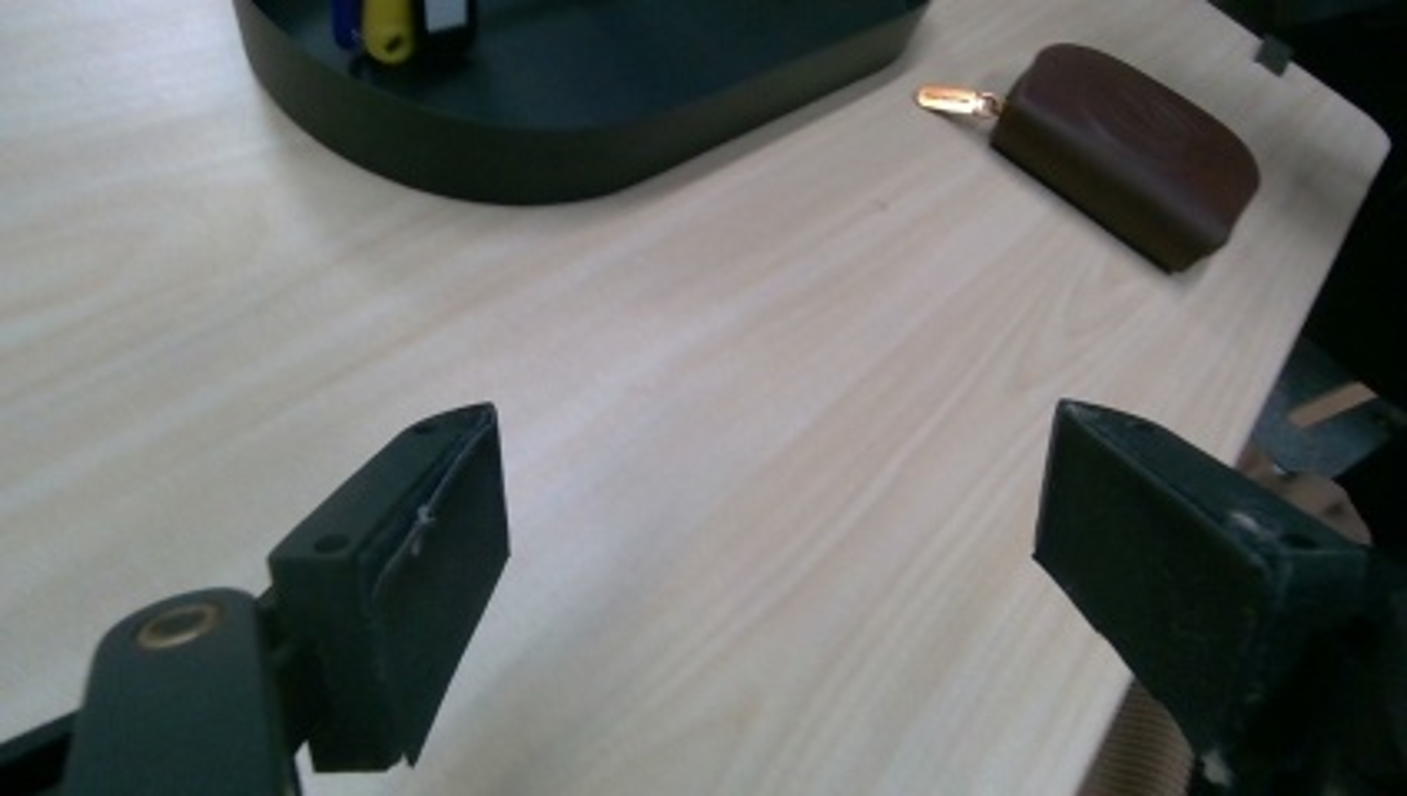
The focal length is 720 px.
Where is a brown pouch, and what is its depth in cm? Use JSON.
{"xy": [1100, 131], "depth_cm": 28.7}
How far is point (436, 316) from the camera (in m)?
0.186
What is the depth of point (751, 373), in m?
0.207
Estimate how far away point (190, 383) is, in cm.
16.0
